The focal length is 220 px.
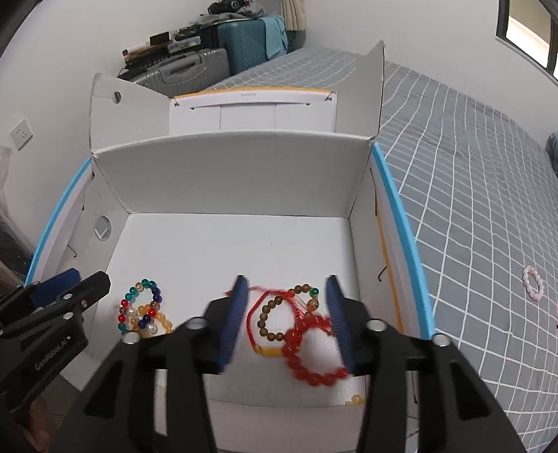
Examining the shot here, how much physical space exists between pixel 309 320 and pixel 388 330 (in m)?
0.14

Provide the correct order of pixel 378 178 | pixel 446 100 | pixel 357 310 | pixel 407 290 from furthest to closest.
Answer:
pixel 446 100
pixel 378 178
pixel 407 290
pixel 357 310

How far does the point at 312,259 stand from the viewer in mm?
247

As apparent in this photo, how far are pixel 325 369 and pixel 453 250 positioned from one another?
239 mm

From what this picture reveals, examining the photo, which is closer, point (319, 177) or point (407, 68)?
point (319, 177)

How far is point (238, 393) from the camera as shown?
16.6cm

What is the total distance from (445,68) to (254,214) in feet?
3.63

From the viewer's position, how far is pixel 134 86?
257 millimetres

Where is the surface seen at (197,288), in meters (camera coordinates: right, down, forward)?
(-0.090, 0.068, 0.229)

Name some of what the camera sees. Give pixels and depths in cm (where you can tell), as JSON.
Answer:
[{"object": "red bead bracelet", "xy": [313, 357]}, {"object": "grey checked bedspread", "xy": [466, 172], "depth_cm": 37.4}, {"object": "multicoloured bead bracelet", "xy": [141, 303]}, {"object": "open white cardboard box", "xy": [229, 172], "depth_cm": 23.2}, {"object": "brown bead bracelet", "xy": [280, 317]}, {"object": "pink bead ring", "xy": [534, 283]}]

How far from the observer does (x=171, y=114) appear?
0.39 meters

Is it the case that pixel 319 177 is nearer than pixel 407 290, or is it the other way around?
pixel 407 290

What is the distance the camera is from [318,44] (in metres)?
0.91

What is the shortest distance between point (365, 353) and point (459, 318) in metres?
0.23

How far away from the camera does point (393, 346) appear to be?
0.06 meters

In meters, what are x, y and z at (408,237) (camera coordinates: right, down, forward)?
(0.083, 0.007, 0.127)

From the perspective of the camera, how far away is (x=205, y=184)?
0.25 metres

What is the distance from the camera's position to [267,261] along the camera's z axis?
24.8 centimetres
